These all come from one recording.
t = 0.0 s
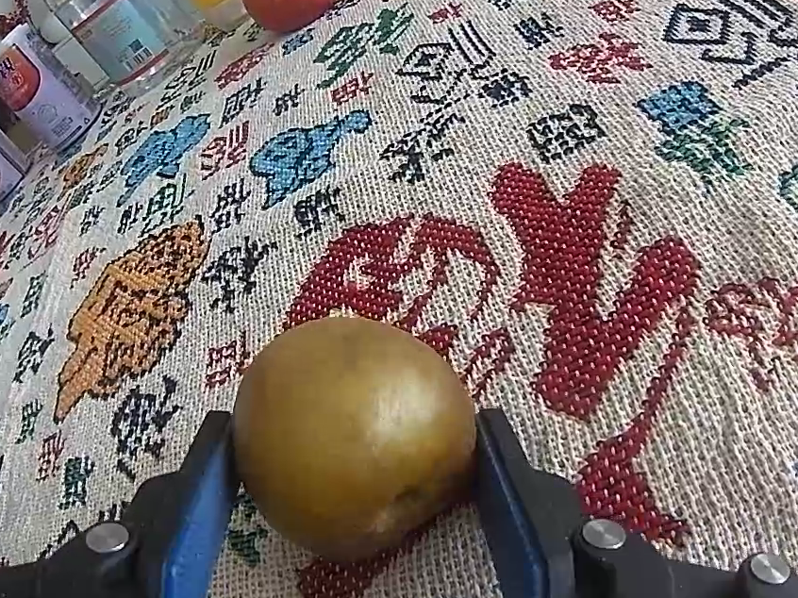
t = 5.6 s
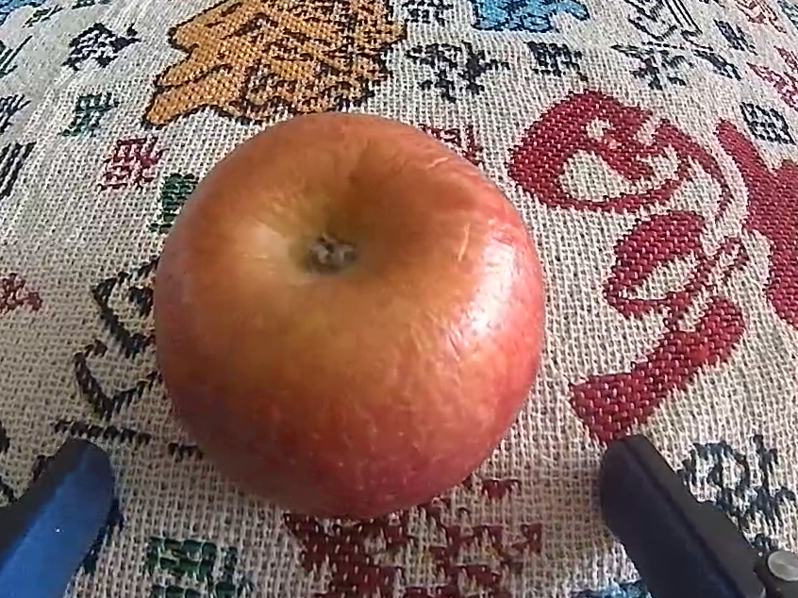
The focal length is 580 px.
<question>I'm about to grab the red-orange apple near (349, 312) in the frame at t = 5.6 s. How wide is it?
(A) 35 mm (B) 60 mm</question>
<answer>(B) 60 mm</answer>
